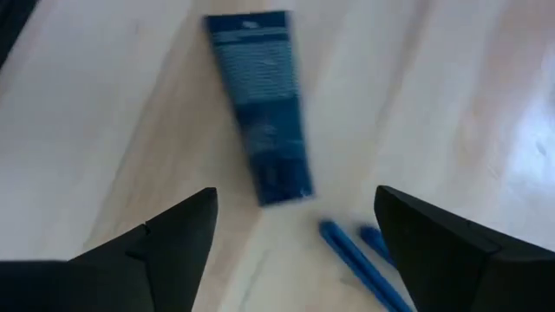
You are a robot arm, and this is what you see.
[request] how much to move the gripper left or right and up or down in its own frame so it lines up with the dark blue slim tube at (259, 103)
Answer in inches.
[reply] The sideways and vertical offset from the gripper's axis to the dark blue slim tube at (259, 103) is 0.7 inches left and 1.2 inches up.
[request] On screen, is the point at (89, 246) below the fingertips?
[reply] Yes.
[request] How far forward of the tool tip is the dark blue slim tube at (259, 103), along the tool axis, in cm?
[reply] Approx. 3.9 centimeters.
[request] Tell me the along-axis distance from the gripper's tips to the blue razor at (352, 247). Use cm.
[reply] Something like 2.8 centimeters.
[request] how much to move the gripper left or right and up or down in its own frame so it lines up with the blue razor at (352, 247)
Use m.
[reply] To center the blue razor at (352, 247) on the tool axis, the gripper moves 0.030 meters right and 0.043 meters down.
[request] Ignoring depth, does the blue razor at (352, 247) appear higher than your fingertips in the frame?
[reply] No.
